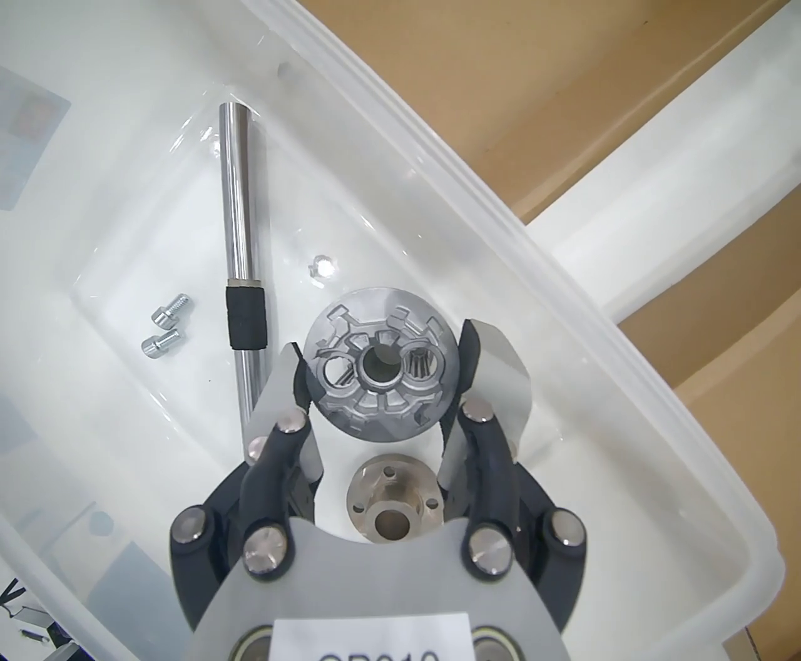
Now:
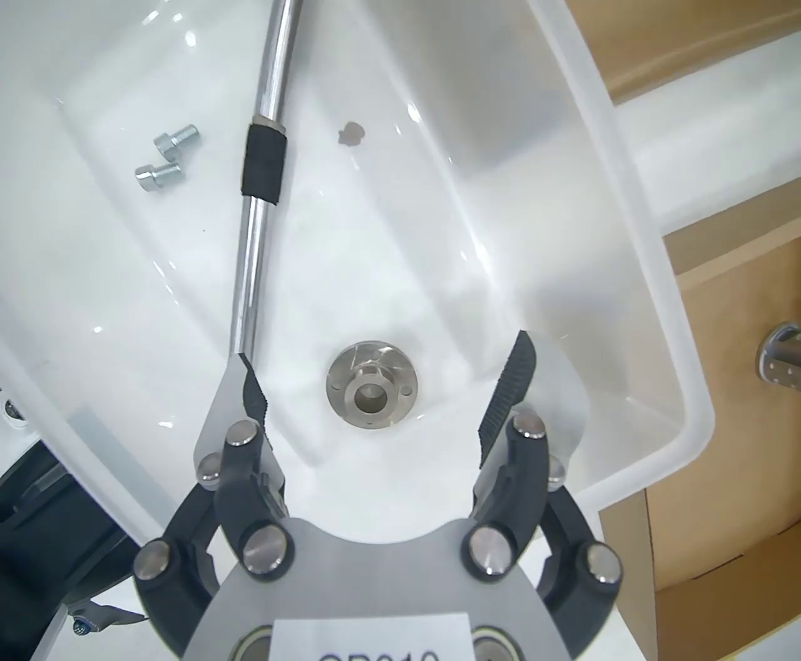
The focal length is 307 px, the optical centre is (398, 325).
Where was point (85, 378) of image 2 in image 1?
[133, 531]
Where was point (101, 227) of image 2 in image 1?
[125, 394]
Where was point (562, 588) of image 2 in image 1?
on the gripper
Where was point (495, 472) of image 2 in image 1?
on the gripper
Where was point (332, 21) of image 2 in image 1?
[280, 173]
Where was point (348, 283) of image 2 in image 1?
hidden
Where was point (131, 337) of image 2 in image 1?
[165, 489]
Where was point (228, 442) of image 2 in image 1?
on the gripper
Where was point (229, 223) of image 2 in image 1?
[231, 370]
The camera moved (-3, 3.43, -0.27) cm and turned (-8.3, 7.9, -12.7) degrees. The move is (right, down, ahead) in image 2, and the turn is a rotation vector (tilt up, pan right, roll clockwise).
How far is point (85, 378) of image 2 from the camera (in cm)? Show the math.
In image 1: (133, 531)
Lens distortion: too large to triangulate
Depth by eye ≈ 18.9 cm
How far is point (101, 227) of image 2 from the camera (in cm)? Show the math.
In image 1: (125, 394)
Lens distortion: too large to triangulate
Depth by eye ≈ 16.9 cm
